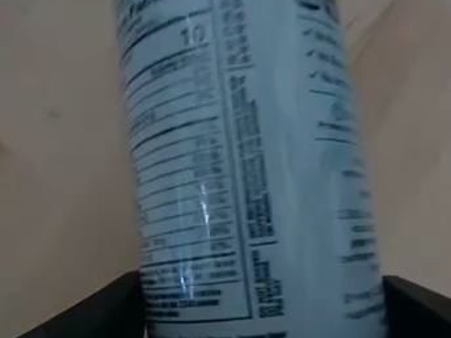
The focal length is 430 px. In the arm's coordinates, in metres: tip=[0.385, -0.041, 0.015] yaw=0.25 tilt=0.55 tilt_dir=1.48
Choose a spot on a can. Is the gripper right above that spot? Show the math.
Can: at (261, 279)
Spot straight below the gripper: (272, 298)
Gap right in the image ≈ -0.012 m
Gap up in the image ≈ 0.003 m
Image right, in the arm's axes = (cos(yaw), sin(yaw)) = (cos(0.25), sin(0.25)) = (0.969, 0.247)
Image up, in the arm's axes = (-sin(yaw), cos(yaw)) = (-0.247, 0.969)
Move = gap right · image right + gap up · image up = -0.012 · (0.969, 0.247) + 0.003 · (-0.247, 0.969) = (-0.012, 0.000) m
Target = tip + move = (0.385, -0.041) + (-0.012, 0.000) = (0.373, -0.041) m
Length of the move = √((-0.012)² + 0.000²) = 0.012 m
Lined up (within 0.02 m)? 0.012 < 0.02, so yes
